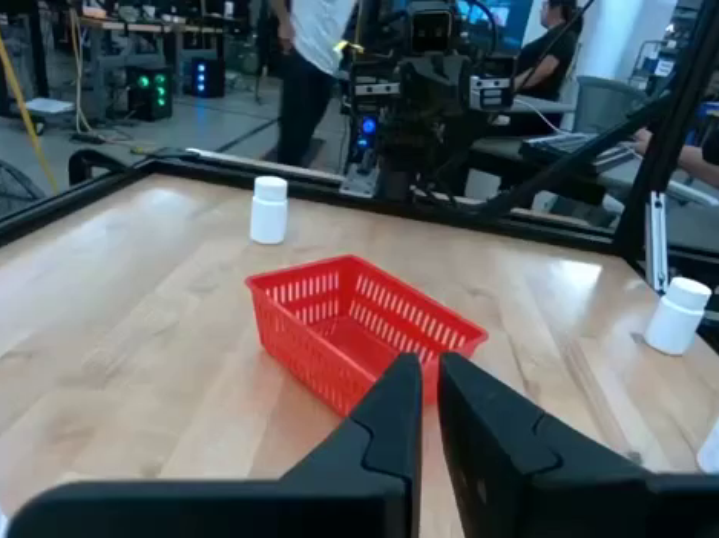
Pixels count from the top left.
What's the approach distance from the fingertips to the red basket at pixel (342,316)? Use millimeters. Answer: 313
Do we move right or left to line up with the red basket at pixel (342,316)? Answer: left
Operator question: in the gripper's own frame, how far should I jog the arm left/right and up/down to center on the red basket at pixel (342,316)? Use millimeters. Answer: left 45, down 126
